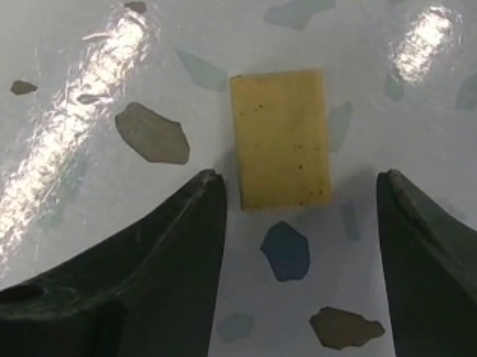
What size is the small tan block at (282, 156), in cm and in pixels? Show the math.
Real size ≈ 3.2 cm
Opposite edges: (276, 73), (287, 206)
Apparent size = √((287 - 276)² + (206 - 73)²) = 133 px
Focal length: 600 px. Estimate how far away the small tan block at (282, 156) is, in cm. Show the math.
Depth = focal length × real size / apparent size = 600 × 3.2 / 133 = 14.4 cm
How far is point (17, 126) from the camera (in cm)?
14.9
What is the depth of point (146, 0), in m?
0.150
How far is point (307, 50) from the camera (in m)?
0.153
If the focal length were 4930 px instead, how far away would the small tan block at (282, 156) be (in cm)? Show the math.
Depth = focal length × real size / apparent size = 4930 × 3.2 / 133 = 118.6 cm
